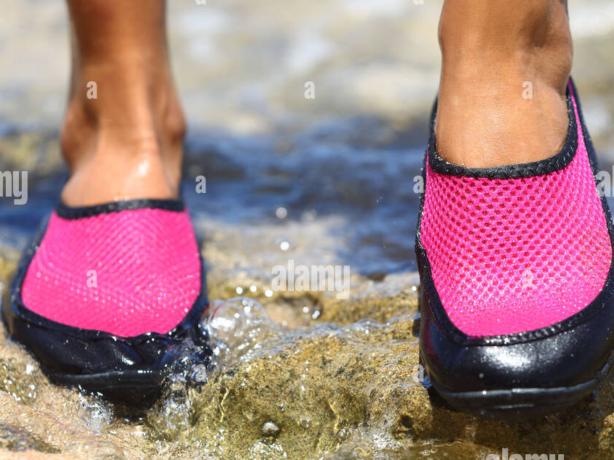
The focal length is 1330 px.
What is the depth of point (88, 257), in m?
0.740
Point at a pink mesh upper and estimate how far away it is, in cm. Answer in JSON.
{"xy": [515, 246], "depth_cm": 64.3}
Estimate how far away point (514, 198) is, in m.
0.647
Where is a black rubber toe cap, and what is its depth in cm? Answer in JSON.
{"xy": [525, 350], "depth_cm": 61.0}
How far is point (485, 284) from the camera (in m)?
0.639
